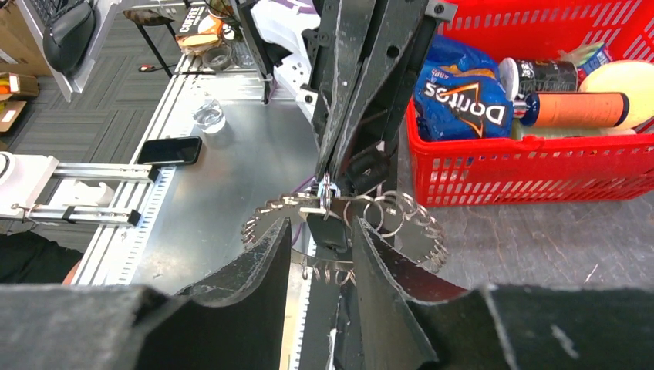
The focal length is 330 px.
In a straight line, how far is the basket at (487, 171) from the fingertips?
418 mm
